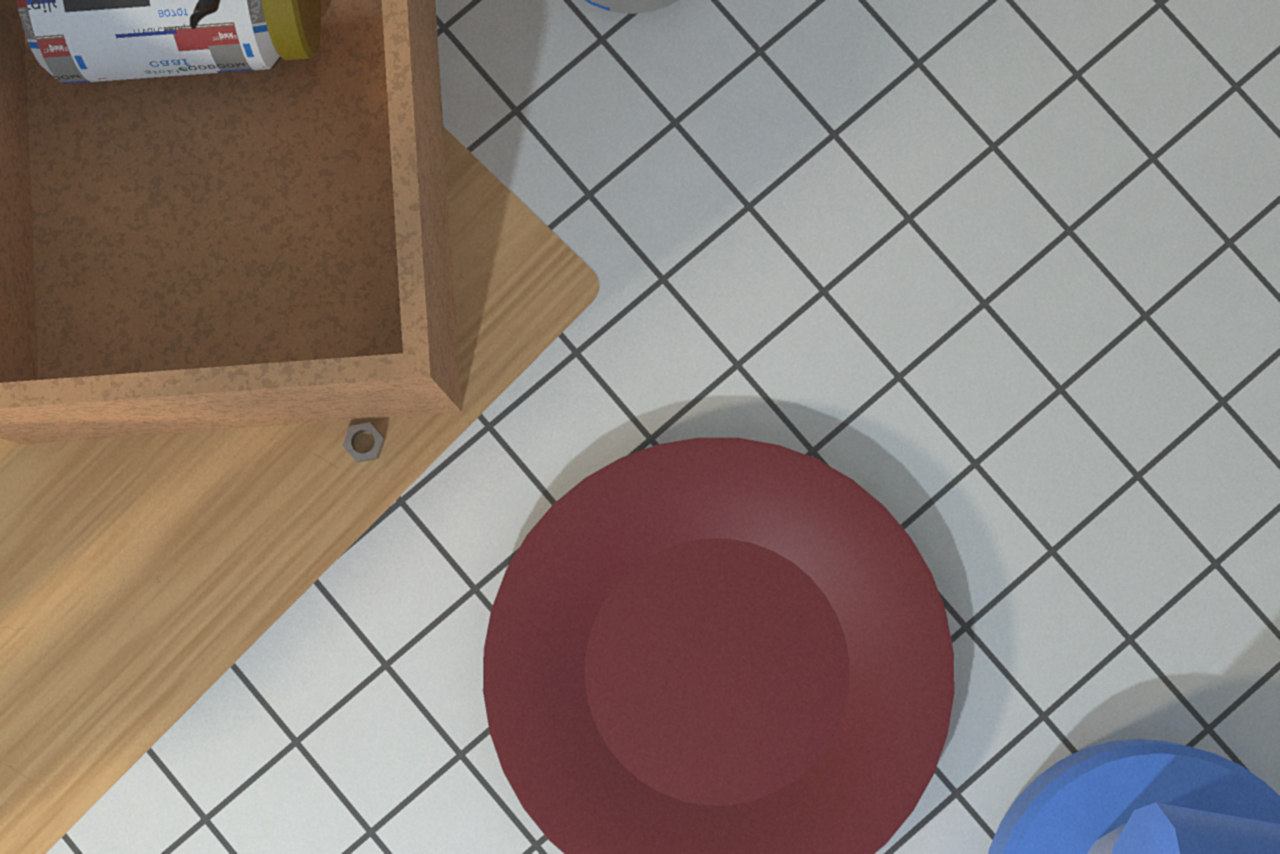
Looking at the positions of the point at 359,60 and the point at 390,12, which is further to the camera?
the point at 359,60

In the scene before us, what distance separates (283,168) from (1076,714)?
43.6 cm

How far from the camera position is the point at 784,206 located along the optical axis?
0.817 metres

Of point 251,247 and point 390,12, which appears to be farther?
point 251,247

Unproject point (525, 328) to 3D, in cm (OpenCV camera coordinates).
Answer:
(-5.2, -4.5, 81.1)

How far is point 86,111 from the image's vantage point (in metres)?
0.818

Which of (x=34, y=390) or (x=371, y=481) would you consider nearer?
(x=34, y=390)

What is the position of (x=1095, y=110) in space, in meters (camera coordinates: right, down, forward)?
(0.211, -0.146, 0.821)

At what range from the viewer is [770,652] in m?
0.792

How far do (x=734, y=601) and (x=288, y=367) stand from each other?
231 millimetres

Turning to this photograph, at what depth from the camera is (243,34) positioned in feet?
2.485

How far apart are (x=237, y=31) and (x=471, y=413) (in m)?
0.194

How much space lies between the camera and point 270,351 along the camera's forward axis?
807 mm

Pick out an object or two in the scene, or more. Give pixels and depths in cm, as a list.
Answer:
- nut (352, 436): 79.7 cm

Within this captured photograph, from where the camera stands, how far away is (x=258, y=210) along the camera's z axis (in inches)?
32.02

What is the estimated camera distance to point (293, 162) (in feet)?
2.676

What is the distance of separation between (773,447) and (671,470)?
46 mm

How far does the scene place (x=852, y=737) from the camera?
785mm
